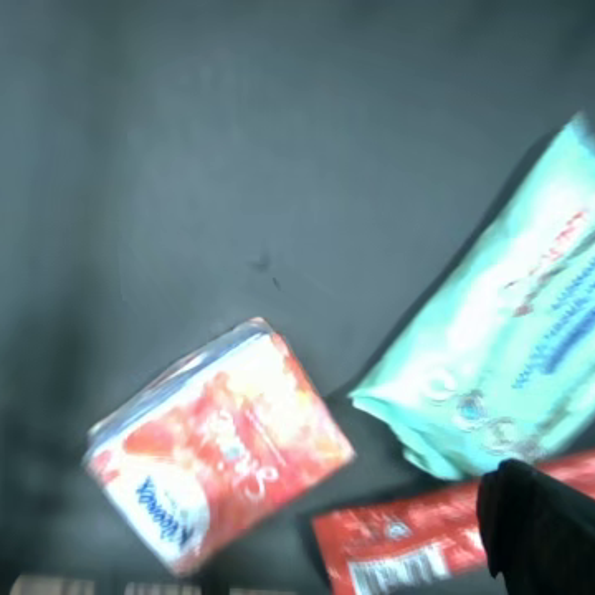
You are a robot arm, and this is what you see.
Prompt: If you slide a sheet of paper down over the printed photo from its top edge, which of the barcode or the green pouch gets hidden first?
Response: The green pouch.

Prompt: Suppose the picture is rotated 180 degrees. Which side of the gripper would the green pouch then be on, right or left?
Response: Left.

Prompt: Would taping a card over the right half of the image leave the green pouch mostly uncovered?
Response: No.

Prompt: Hand placement for shoving the barcode away from the gripper: left or right side of it, from the camera's view?
Response: Left.

Prompt: In the camera image, which side of the barcode, right or left, is the one nearer the gripper?
Response: Left.

